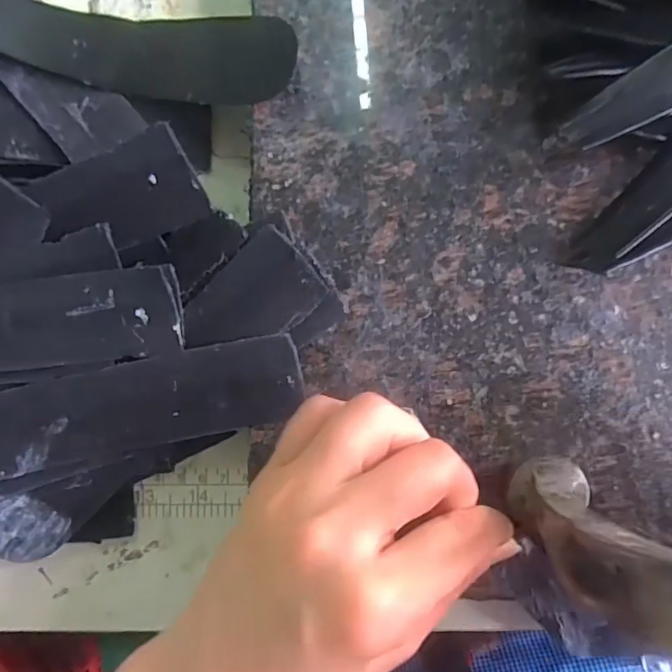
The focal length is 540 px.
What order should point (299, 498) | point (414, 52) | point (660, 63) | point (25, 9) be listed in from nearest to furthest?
point (299, 498) < point (660, 63) < point (414, 52) < point (25, 9)

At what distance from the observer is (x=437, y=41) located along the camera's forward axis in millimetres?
240

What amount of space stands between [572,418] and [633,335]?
42 millimetres

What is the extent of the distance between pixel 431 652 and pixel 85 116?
336 mm

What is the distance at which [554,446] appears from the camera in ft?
0.708

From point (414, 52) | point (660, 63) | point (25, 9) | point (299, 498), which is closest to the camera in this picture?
point (299, 498)

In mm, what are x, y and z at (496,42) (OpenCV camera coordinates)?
(67, -119, 240)

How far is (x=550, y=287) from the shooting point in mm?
225

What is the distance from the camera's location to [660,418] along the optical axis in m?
0.215

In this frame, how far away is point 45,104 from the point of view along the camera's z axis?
258 millimetres

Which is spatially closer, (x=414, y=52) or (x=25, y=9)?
(x=414, y=52)

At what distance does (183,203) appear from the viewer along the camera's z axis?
0.218 metres

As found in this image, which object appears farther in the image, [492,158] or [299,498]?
[492,158]

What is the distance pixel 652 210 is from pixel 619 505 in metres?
0.116

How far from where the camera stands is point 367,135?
0.237 metres

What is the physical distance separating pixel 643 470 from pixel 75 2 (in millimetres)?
328

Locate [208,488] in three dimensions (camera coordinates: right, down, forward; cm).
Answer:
(-5.9, 7.1, 24.4)

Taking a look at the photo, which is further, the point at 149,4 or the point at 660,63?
the point at 149,4

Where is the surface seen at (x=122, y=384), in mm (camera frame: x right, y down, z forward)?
(-87, 21, 223)

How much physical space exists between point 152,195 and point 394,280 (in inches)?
3.90

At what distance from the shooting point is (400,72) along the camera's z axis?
239 mm

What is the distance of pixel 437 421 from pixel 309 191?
110mm

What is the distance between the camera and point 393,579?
14.5cm
